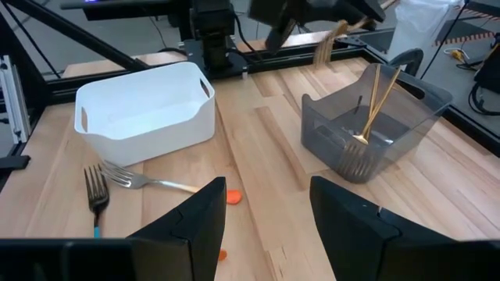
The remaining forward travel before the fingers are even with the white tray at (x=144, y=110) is 36.0 cm.
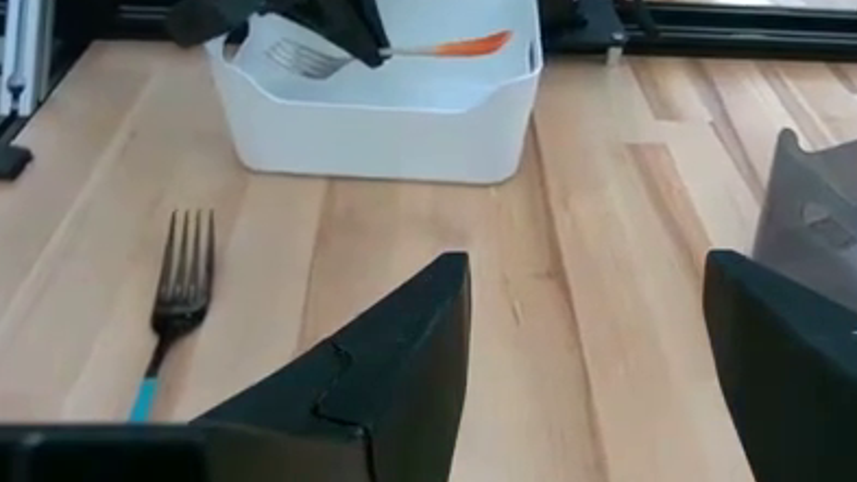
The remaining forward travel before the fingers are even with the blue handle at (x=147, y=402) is 14.8 cm.
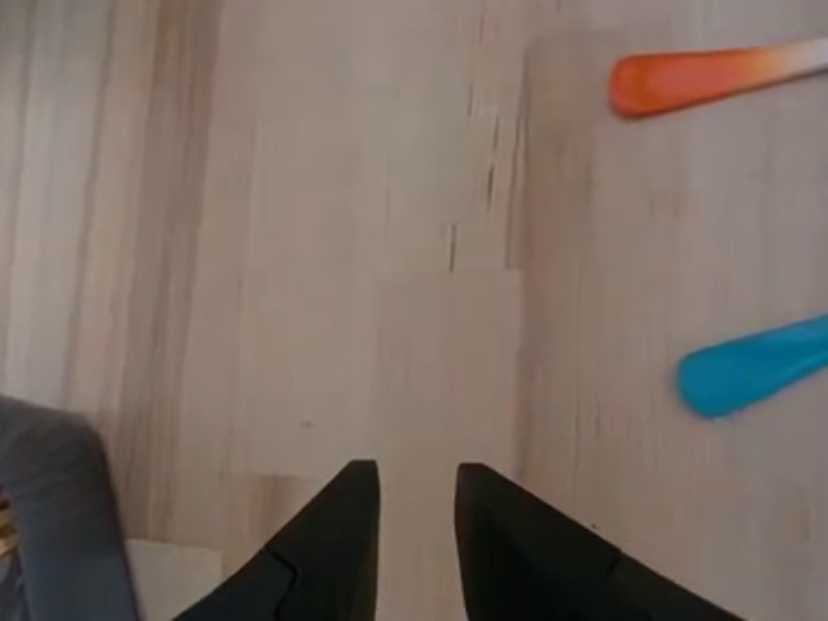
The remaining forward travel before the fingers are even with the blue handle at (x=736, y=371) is 7.8 cm.
